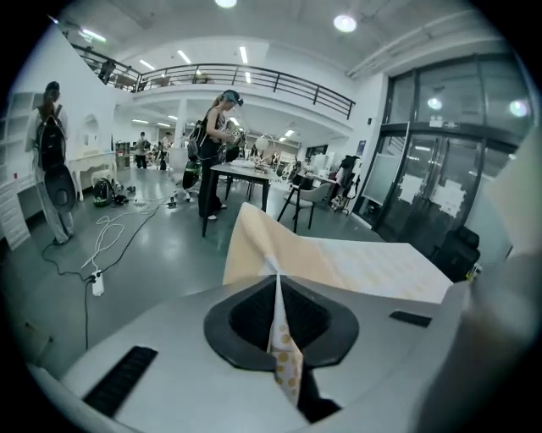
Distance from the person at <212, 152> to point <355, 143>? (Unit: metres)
about 3.94 meters

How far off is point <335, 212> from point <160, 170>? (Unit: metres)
about 5.78 meters

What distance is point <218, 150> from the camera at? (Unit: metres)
about 1.30 meters

